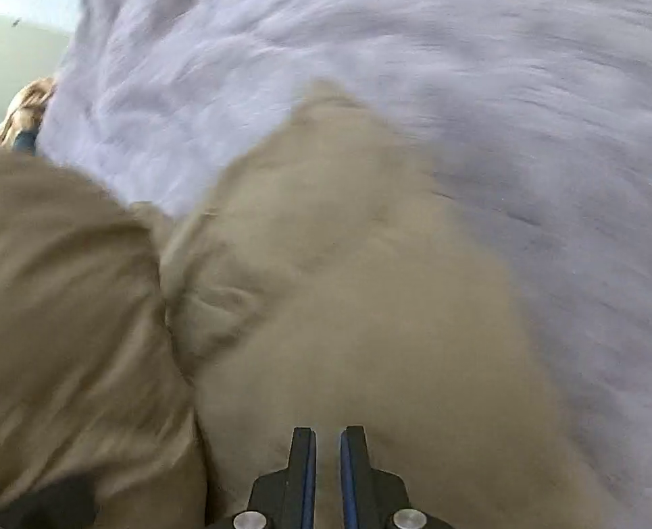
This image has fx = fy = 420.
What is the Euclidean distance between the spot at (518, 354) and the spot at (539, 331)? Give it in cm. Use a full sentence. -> The distance separating the spot at (518, 354) and the spot at (539, 331) is roughly 4.0 centimetres.
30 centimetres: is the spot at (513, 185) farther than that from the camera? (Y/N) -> N.
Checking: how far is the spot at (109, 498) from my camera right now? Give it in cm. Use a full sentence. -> Along the camera's viewing axis, the spot at (109, 498) is 10.8 centimetres out.
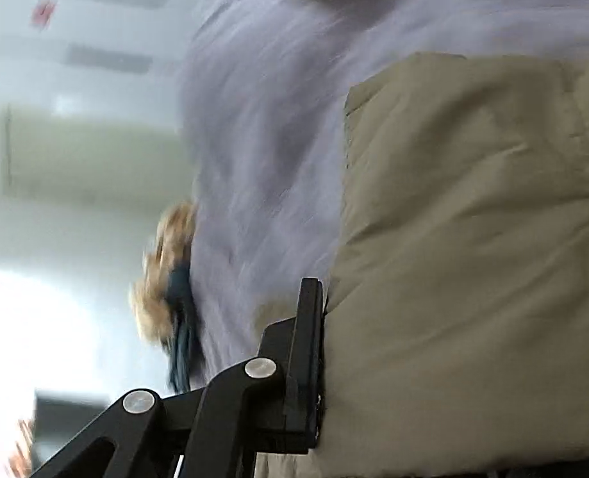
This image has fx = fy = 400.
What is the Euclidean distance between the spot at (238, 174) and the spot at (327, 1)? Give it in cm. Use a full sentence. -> The distance separating the spot at (238, 174) and the spot at (327, 1) is roughly 34.5 centimetres.
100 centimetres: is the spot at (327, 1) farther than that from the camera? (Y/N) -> N.
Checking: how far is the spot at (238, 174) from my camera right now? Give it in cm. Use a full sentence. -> Along the camera's viewing axis, the spot at (238, 174) is 70.0 centimetres out.
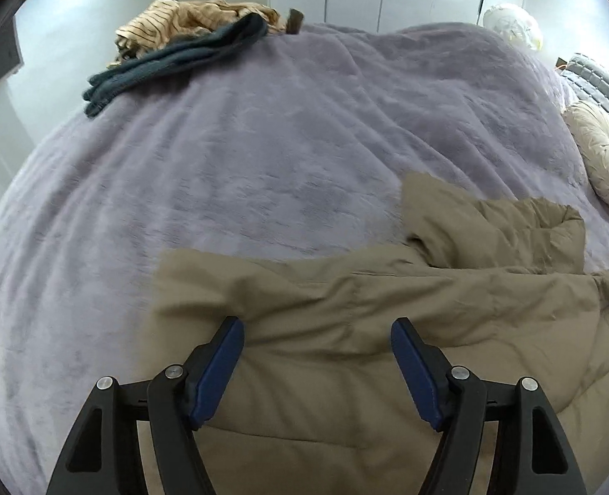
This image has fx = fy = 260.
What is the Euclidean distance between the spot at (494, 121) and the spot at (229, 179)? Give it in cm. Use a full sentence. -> The distance separating the spot at (494, 121) and the spot at (229, 179) is roughly 44.5 centimetres.
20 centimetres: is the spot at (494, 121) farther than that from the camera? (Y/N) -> Y.
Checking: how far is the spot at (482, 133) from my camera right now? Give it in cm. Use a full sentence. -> Along the camera's viewing axis, the spot at (482, 133) is 28.9 centimetres out.
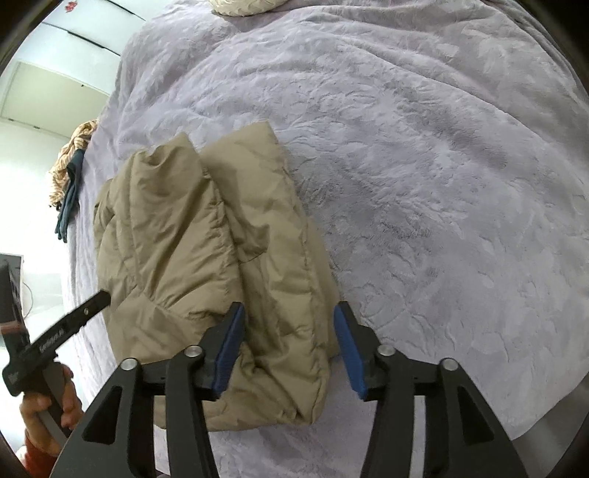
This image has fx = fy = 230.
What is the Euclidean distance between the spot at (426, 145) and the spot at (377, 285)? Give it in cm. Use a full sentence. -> The distance separating the spot at (426, 145) and the spot at (377, 285) is roughly 13.7 centimetres.
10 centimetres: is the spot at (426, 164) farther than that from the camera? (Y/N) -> Y.
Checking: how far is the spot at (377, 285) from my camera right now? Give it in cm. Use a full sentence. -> Along the camera's viewing axis, the spot at (377, 285) is 17.2 centimetres out.
